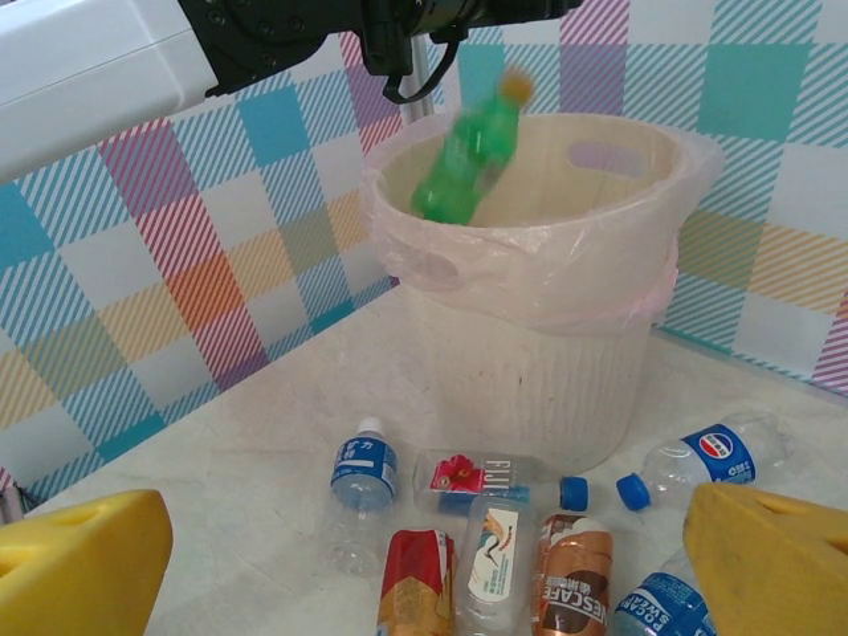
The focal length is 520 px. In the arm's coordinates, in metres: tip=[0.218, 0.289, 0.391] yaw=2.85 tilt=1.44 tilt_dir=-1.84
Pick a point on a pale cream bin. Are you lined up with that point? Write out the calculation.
Pale cream bin: at (529, 359)
Where the gripper would land if lowered vertically: below the picture
Offset right in the picture ≈ 0.060 m
Offset up in the picture ≈ 0.275 m
Picture right, in the arm's axes = (cos(yaw), sin(yaw)) = (cos(2.85), sin(2.85)) = (-0.958, 0.287)
Picture up, in the arm's axes = (-sin(yaw), cos(yaw)) = (-0.287, -0.958)
Move = offset right × picture right + offset up × picture up = 0.060 × (-0.958, 0.287) + 0.275 × (-0.287, -0.958) = (-0.136, -0.246) m
New position = tip + move = (0.218, 0.289) + (-0.136, -0.246) = (0.082, 0.043) m
Length of the move = √((-0.136)² + (-0.246)²) = 0.281 m
Lined up (within 0.02 m)? 0.281 ≥ 0.02, so no
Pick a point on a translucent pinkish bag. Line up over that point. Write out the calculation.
Translucent pinkish bag: at (583, 273)
Where the gripper would land if lowered vertically: below the picture
Offset right in the picture ≈ 0.097 m
Offset up in the picture ≈ 0.259 m
Picture right, in the arm's axes = (cos(yaw), sin(yaw)) = (cos(2.85), sin(2.85)) = (-0.958, 0.287)
Picture up, in the arm's axes = (-sin(yaw), cos(yaw)) = (-0.287, -0.958)
Move = offset right × picture right + offset up × picture up = 0.097 × (-0.958, 0.287) + 0.259 × (-0.287, -0.958) = (-0.167, -0.220) m
New position = tip + move = (0.218, 0.289) + (-0.167, -0.220) = (0.051, 0.069) m
Length of the move = √((-0.167)² + (-0.220)²) = 0.276 m
Lined up to begin with (within 0.02 m)? 0.276 ≥ 0.02, so no
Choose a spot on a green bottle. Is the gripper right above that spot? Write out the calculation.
Green bottle: at (457, 159)
Where the gripper would land if lowered vertically: below the picture
Offset right in the picture ≈ 0.022 m
Offset up in the picture ≈ 0.364 m
Picture right, in the arm's axes = (cos(yaw), sin(yaw)) = (cos(2.85), sin(2.85)) = (-0.958, 0.287)
Picture up, in the arm's axes = (-sin(yaw), cos(yaw)) = (-0.287, -0.958)
Move = offset right × picture right + offset up × picture up = 0.022 × (-0.958, 0.287) + 0.364 × (-0.287, -0.958) = (-0.126, -0.342) m
New position = tip + move = (0.218, 0.289) + (-0.126, -0.342) = (0.092, -0.053) m
Length of the move = √((-0.126)² + (-0.342)²) = 0.364 m
Lined up (within 0.02 m)? 0.364 ≥ 0.02, so no
